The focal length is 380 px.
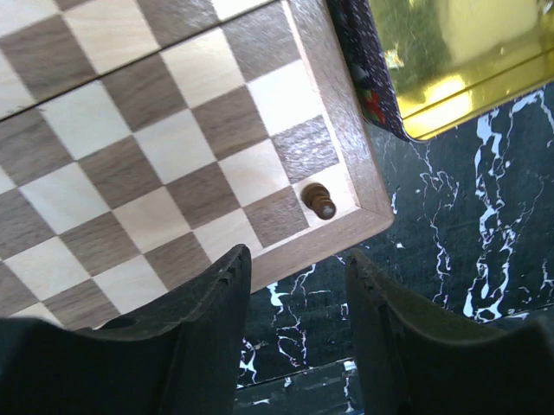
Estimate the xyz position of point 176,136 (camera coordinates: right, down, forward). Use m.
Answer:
(-0.050, -0.036, 0.193)

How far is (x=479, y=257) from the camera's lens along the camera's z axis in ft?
0.947

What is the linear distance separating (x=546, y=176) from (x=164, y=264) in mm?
281

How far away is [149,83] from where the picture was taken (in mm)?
182

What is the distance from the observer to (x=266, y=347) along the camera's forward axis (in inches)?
11.24

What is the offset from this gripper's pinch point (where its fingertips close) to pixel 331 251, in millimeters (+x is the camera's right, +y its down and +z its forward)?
(26, 8, 85)

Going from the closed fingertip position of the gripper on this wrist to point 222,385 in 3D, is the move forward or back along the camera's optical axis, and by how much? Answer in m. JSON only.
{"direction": "back", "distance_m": 0.061}

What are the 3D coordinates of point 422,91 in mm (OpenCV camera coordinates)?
(90, -72, 225)

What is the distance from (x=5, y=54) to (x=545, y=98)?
1.032 ft

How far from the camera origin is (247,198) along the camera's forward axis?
211mm

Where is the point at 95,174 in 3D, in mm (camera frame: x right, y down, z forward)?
(-90, -17, 193)

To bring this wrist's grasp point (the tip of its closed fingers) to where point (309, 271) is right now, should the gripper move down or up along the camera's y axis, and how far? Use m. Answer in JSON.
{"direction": "down", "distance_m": 0.027}

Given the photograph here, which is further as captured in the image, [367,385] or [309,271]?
[309,271]

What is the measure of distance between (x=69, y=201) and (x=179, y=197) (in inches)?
2.11

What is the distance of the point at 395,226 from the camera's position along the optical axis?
26.5 cm

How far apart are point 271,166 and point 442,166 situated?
127mm

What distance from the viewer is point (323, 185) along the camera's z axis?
21.5 centimetres

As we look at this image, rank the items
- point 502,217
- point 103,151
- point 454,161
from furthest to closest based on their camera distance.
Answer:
point 502,217 > point 454,161 > point 103,151

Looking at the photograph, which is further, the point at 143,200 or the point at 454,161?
the point at 454,161

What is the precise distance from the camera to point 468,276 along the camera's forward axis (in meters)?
0.294

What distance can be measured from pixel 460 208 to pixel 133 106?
0.227m

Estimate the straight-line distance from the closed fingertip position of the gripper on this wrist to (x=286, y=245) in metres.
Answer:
0.078

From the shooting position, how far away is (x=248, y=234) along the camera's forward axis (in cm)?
22.0

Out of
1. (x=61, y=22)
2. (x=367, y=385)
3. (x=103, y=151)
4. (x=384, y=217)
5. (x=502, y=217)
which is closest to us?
(x=367, y=385)

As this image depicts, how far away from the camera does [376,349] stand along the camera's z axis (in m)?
0.075

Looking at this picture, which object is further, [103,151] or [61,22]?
[103,151]

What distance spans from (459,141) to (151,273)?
0.216m
